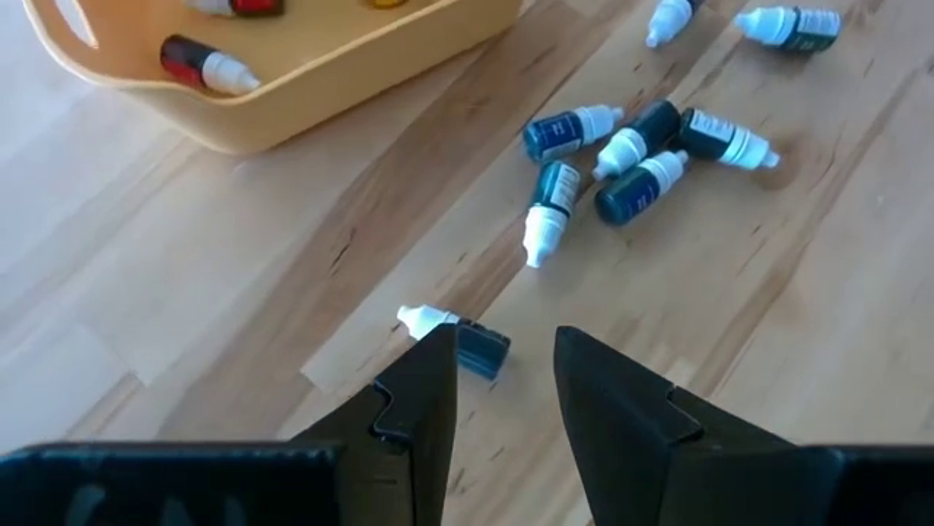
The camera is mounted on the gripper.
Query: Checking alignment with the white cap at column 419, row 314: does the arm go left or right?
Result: left
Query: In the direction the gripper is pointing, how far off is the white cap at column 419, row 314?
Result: approximately 8.5 cm
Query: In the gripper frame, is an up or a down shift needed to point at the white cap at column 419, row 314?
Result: down
